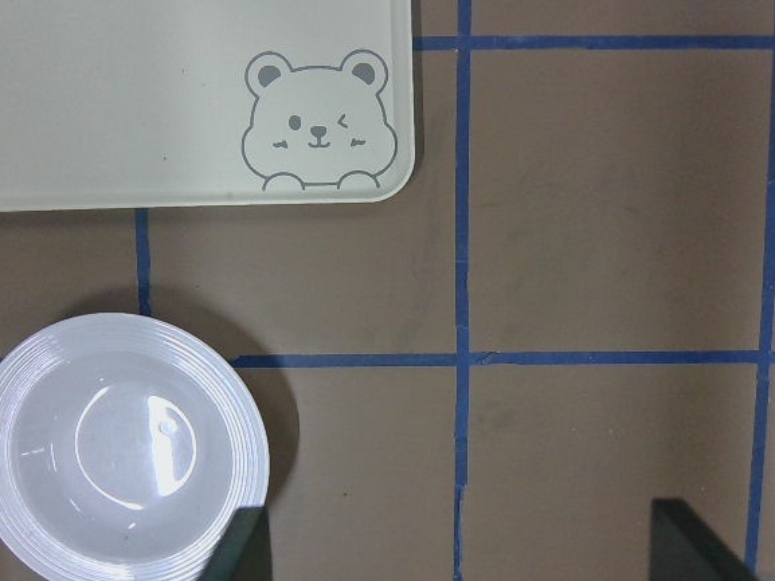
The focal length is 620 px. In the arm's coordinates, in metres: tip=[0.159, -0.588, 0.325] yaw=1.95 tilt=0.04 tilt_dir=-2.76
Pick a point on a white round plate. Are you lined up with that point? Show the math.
White round plate: at (121, 438)
Spot straight below the gripper: (427, 345)
Error right in the picture ≈ -0.239 m
Error up in the picture ≈ -0.066 m
Picture right, in the arm's axes = (cos(yaw), sin(yaw)) = (cos(1.95), sin(1.95)) = (-0.370, 0.929)
Picture up, in the arm's axes = (-sin(yaw), cos(yaw)) = (-0.929, -0.370)
Move = error right × picture right + error up × picture up = -0.239 × (-0.370, 0.929) + (-0.066) × (-0.929, -0.370) = (0.150, -0.198) m
Goal = tip + move = (0.159, -0.588) + (0.150, -0.198) = (0.309, -0.786) m
Distance to move = √(0.150² + (-0.198)²) = 0.248 m
Lined up (within 0.02 m)? 0.248 ≥ 0.02, so no
